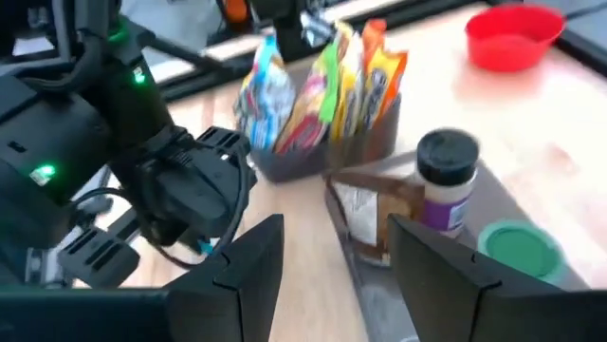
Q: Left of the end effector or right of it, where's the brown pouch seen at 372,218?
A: Right
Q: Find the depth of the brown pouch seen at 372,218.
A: 9.8 inches
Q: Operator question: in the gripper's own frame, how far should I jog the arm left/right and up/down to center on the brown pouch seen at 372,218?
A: Right by 1.7 inches; down by 2.6 inches
